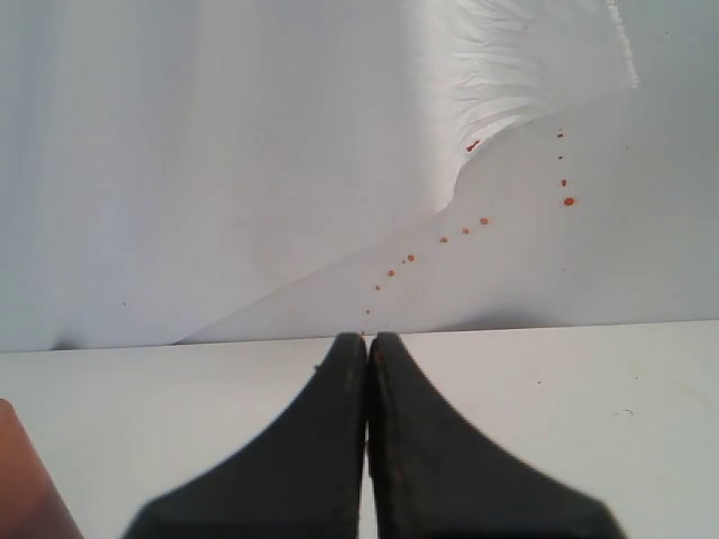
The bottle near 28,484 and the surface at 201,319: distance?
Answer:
32.2 cm.
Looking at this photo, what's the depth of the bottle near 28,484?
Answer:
35.8 cm.
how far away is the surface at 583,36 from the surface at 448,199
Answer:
16.8 cm.
